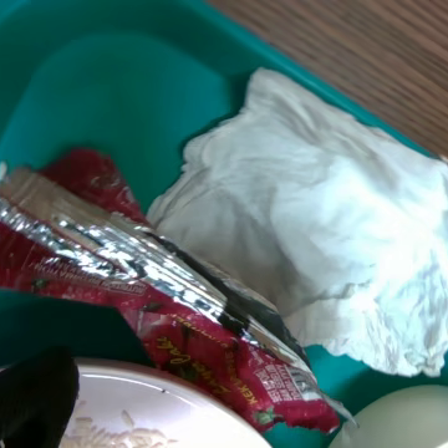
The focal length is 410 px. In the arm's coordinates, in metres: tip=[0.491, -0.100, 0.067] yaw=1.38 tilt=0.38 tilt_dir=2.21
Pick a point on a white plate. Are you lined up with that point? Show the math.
White plate: pixel (127, 387)
Going straight down, the gripper lands at: (245, 322)
Offset right in the picture ~ -0.037 m
Offset up in the picture ~ -0.032 m
Picture right, in the arm's axes = (cos(yaw), sin(yaw)) = (cos(1.38), sin(1.38)) = (0.190, 0.982)
Picture up, in the arm's axes = (-sin(yaw), cos(yaw)) = (-0.982, 0.190)
Move = offset right * picture right + offset up * picture up = -0.037 * (0.190, 0.982) + (-0.032) * (-0.982, 0.190) = (0.024, -0.042) m
Goal = tip + move = (0.491, -0.100) + (0.024, -0.042) = (0.515, -0.142) m
Distance to move = sqrt(0.024**2 + (-0.042)**2) = 0.048 m
Lined up (within 0.02 m)? 0.048 >= 0.02, so no
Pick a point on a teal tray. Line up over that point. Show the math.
Teal tray: pixel (113, 75)
Going straight down, the gripper lands at: (245, 322)
Offset right in the picture ~ -0.037 m
Offset up in the picture ~ 0.075 m
Picture right, in the arm's axes = (cos(yaw), sin(yaw)) = (cos(1.38), sin(1.38)) = (0.190, 0.982)
Picture up, in the arm's axes = (-sin(yaw), cos(yaw)) = (-0.982, 0.190)
Move = offset right * picture right + offset up * picture up = -0.037 * (0.190, 0.982) + 0.075 * (-0.982, 0.190) = (-0.081, -0.022) m
Goal = tip + move = (0.491, -0.100) + (-0.081, -0.022) = (0.410, -0.122) m
Distance to move = sqrt((-0.081)**2 + (-0.022)**2) = 0.084 m
Lined up already (within 0.02 m)? 0.084 >= 0.02, so no
